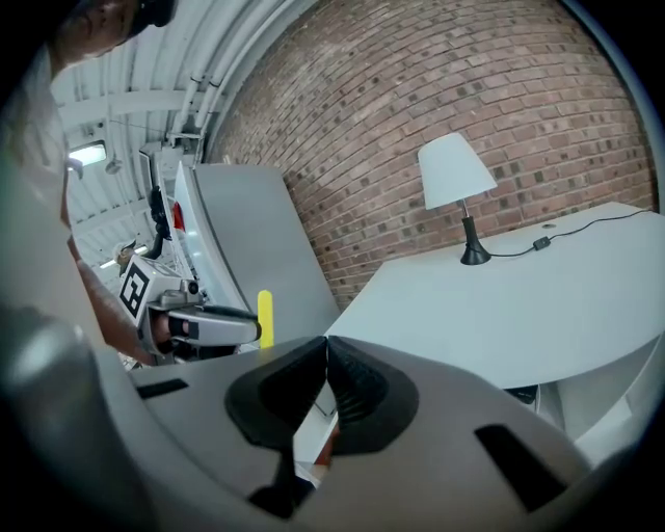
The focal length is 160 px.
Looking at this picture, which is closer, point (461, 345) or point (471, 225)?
point (461, 345)

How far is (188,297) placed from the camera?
166 mm

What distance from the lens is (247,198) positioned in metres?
0.679

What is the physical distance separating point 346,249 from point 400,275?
0.405 m

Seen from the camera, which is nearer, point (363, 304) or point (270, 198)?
point (363, 304)

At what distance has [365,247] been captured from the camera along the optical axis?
0.834 m

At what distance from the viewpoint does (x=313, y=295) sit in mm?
883

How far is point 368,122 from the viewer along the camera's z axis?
0.577 metres

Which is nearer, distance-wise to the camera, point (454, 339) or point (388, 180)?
point (454, 339)

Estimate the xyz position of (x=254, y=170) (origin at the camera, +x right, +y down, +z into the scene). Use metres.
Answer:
(-0.426, -0.484, 0.732)

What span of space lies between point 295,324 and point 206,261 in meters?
0.500

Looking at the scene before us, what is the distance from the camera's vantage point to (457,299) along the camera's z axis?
297mm

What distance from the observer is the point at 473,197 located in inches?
18.85

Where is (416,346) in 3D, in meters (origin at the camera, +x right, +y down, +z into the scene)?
(0.151, 0.157, 0.245)

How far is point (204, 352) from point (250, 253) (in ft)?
1.796

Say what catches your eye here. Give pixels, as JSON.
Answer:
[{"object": "brick wall", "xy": [467, 94]}]

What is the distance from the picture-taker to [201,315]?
13.4cm

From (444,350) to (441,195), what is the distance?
14.00 inches
